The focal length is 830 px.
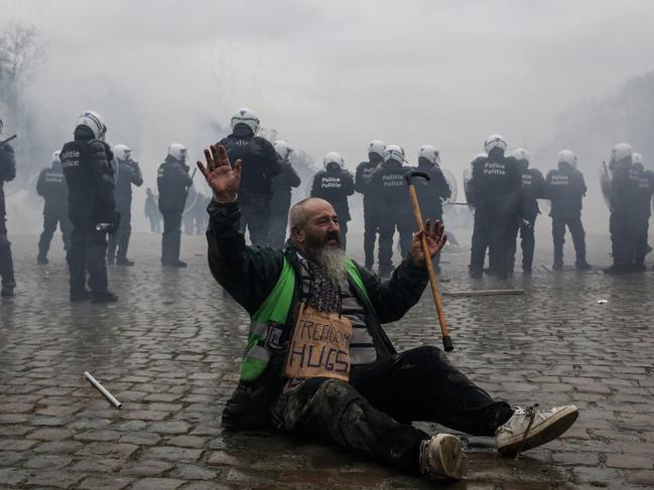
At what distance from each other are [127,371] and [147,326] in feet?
7.42

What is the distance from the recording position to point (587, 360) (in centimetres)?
579

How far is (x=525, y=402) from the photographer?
4.58 meters

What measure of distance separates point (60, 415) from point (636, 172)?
1282cm

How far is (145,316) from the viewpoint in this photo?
28.1 ft

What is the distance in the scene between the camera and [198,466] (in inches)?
136

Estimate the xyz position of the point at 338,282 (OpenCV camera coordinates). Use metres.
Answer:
(0.05, 0.18, 4.03)

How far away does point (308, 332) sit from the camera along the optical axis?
3.85 meters

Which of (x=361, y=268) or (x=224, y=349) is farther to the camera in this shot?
(x=224, y=349)

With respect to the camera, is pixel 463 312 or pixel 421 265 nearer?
pixel 421 265

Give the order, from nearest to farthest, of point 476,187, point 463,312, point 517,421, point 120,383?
point 517,421 → point 120,383 → point 463,312 → point 476,187

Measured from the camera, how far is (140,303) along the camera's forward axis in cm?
980

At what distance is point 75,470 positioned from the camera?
11.1 feet

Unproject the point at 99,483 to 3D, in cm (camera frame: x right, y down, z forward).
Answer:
(-88, 93, 321)

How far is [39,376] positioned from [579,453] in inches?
136

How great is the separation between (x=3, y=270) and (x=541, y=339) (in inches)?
268

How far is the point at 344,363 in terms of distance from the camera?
384 cm

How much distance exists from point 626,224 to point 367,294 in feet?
39.0

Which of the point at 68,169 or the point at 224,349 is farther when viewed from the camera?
the point at 68,169

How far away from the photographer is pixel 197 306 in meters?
9.52

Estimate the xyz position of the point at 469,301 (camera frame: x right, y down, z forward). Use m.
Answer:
(1.70, 0.67, 9.88)

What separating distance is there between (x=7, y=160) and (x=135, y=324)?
12.5 ft

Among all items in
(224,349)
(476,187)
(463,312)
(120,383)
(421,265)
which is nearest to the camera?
(421,265)
